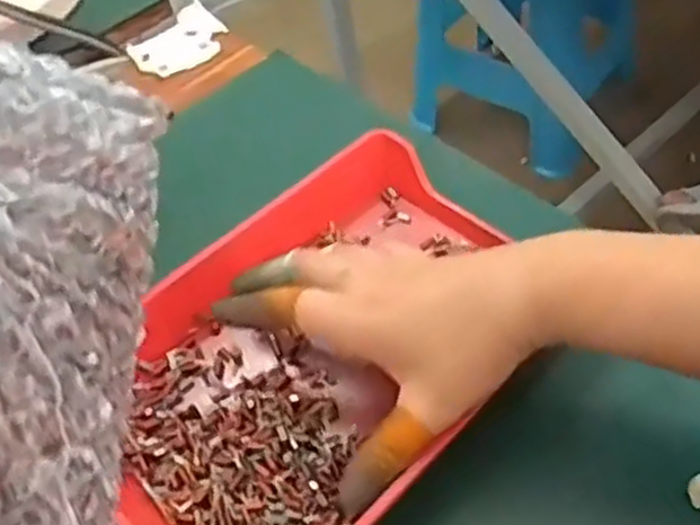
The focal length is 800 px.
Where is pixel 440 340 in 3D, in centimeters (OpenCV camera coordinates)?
(3.9, 3.3, 33.2)

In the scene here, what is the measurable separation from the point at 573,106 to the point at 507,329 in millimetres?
812

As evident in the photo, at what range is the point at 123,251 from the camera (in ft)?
0.840

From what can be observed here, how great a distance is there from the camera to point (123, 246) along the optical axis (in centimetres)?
25.6

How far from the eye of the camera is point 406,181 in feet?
1.592

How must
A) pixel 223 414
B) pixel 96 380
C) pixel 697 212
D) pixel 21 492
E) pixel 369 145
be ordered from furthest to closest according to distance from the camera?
pixel 697 212 > pixel 369 145 > pixel 223 414 > pixel 96 380 > pixel 21 492

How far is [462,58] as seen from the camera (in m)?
1.532

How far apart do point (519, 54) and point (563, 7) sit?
404 mm

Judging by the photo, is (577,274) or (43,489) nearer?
(43,489)

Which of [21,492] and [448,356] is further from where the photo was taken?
[448,356]

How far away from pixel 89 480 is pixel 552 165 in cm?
141.3

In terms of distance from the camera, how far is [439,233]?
0.464 metres

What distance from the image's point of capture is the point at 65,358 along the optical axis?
23.2 centimetres

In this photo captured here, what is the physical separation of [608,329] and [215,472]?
0.194 metres

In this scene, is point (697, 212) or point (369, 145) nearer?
point (369, 145)

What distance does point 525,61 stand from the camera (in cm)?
107.4

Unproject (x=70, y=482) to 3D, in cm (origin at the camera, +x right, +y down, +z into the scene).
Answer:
(-7.0, 5.7, 22.9)

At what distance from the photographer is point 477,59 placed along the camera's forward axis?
151.0cm

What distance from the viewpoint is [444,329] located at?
1.084ft

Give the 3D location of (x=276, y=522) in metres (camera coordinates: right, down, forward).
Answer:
(-0.029, 0.113, 0.363)

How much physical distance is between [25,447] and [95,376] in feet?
0.114

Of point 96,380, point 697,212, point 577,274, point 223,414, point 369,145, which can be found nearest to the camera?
point 96,380

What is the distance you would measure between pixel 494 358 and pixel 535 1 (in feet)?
4.052
